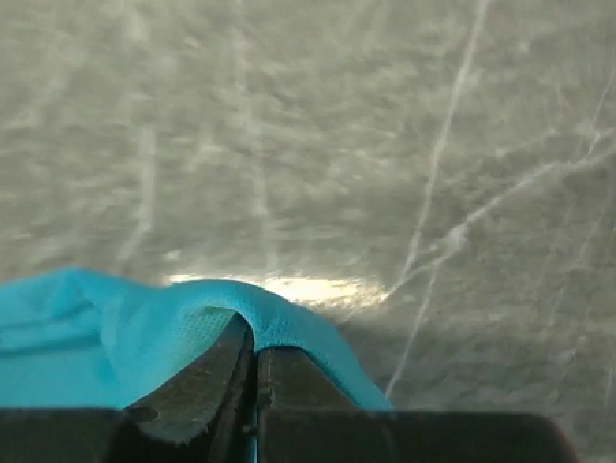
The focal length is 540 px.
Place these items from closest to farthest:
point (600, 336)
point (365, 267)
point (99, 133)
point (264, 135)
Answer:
point (600, 336) → point (365, 267) → point (264, 135) → point (99, 133)

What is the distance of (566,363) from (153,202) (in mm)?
345

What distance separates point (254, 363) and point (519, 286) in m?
0.306

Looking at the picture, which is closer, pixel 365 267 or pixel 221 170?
pixel 365 267

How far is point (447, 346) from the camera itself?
1.226ft

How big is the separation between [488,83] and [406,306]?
171 mm

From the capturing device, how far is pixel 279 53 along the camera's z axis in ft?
1.502

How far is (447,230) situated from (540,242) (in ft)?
0.200

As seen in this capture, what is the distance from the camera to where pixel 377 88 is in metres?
0.424

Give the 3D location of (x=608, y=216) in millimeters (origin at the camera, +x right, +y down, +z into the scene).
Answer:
(195, -10, 357)

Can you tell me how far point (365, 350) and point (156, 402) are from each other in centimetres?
32.4

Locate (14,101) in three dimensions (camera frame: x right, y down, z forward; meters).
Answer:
(-0.309, -0.137, 0.552)

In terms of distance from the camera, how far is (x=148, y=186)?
47.8 centimetres

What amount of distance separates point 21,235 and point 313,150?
1.012ft

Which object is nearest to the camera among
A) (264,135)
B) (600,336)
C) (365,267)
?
(600,336)

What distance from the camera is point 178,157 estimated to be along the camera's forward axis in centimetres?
47.3

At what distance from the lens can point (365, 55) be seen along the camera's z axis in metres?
0.432

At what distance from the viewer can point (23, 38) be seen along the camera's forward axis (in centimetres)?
56.4

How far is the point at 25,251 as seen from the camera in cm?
51.2

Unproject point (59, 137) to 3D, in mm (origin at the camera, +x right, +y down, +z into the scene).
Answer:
(-246, -93, 523)

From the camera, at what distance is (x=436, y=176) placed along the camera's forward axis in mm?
397

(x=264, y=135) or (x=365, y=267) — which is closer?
(x=365, y=267)

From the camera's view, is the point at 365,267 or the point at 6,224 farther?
the point at 6,224
